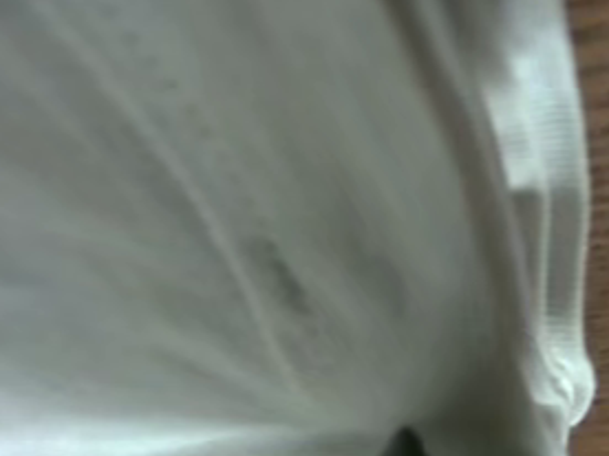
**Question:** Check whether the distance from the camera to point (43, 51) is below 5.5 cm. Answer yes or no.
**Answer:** No

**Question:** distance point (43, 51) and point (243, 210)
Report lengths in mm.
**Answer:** Approximately 23 mm

